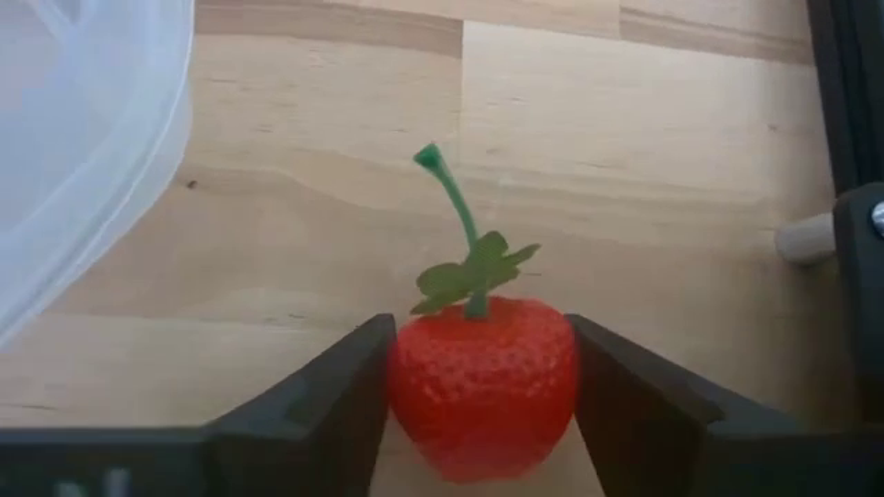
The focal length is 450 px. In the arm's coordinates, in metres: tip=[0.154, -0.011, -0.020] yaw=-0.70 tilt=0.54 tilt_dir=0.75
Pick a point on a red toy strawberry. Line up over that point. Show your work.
Red toy strawberry: pixel (481, 384)
Spot straight below the gripper: (481, 325)
Error right in the picture ≈ -0.005 m
Error up in the picture ≈ -0.011 m
Picture right, in the arm's axes = (cos(yaw), sin(yaw)) = (cos(-0.70), sin(-0.70)) = (0.765, -0.644)
Picture up, in the arm's axes = (-sin(yaw), cos(yaw)) = (0.644, 0.765)
Move = error right * picture right + error up * picture up = -0.005 * (0.765, -0.644) + (-0.011) * (0.644, 0.765) = (-0.011, -0.005) m
Target = tip + move = (0.154, -0.011) + (-0.011, -0.005) = (0.143, -0.016) m
Distance to move = sqrt((-0.011)^2 + (-0.005)^2) = 0.012 m
Already lined up (within 0.02 m)? 0.012 < 0.02, so yes
